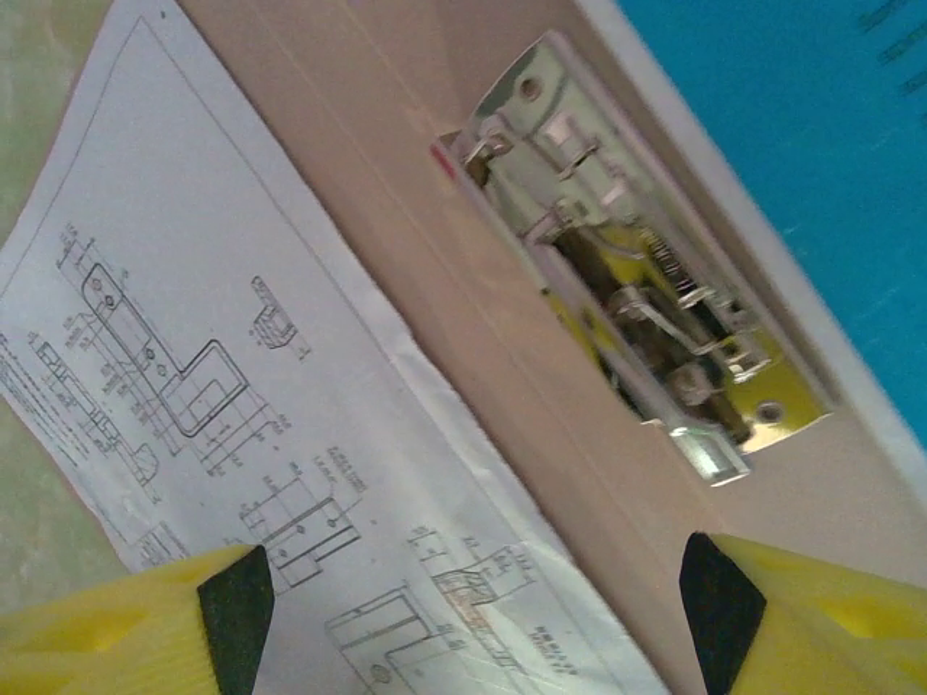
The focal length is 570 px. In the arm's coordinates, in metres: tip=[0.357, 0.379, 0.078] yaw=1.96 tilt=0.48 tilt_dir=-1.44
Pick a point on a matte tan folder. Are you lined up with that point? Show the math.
Matte tan folder: pixel (355, 80)
Where the gripper would land: (585, 417)
Gap right in the image ≈ -0.063 m
Gap up in the image ≈ 0.085 m
Image right, in the arm's axes = (cos(yaw), sin(yaw)) = (cos(1.96), sin(1.96)) = (-0.379, 0.925)
Image up, in the arm's axes = (-sin(yaw), cos(yaw)) = (-0.925, -0.379)
Move = gap right × image right + gap up × image up = -0.063 × (-0.379, 0.925) + 0.085 × (-0.925, -0.379) = (-0.055, -0.090) m
Target = tip + move = (0.357, 0.379) + (-0.055, -0.090) = (0.302, 0.289) m
Length of the move = √((-0.055)² + (-0.090)²) = 0.105 m
Lined up (within 0.02 m)? 0.105 ≥ 0.02, so no
